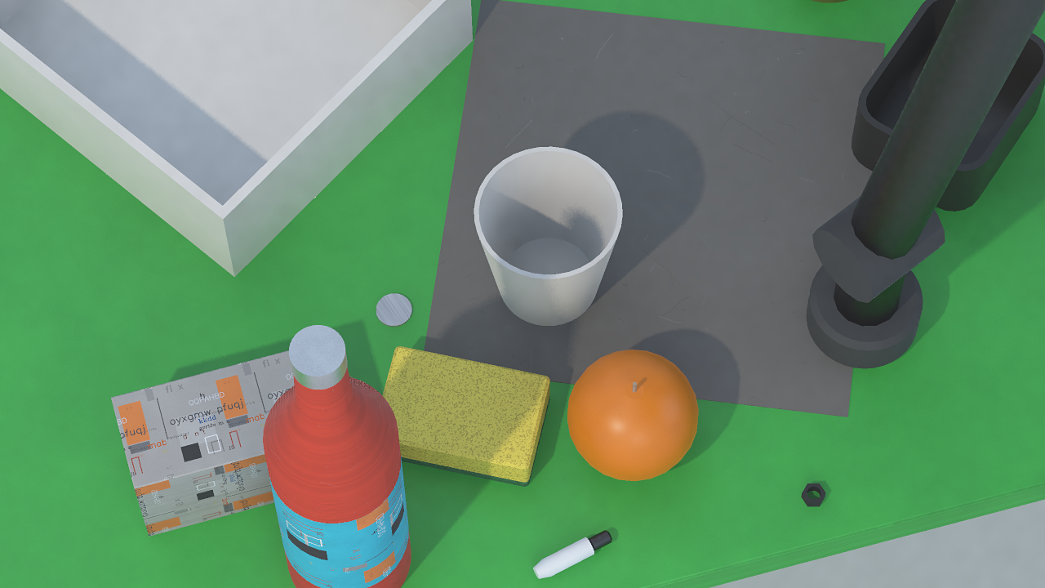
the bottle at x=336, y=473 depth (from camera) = 1.76 m
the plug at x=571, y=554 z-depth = 1.95 m
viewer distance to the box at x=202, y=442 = 1.91 m
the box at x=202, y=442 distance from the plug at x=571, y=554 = 0.24 m
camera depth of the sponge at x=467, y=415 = 1.97 m
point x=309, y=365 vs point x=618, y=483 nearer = point x=309, y=365
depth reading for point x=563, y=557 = 1.95 m
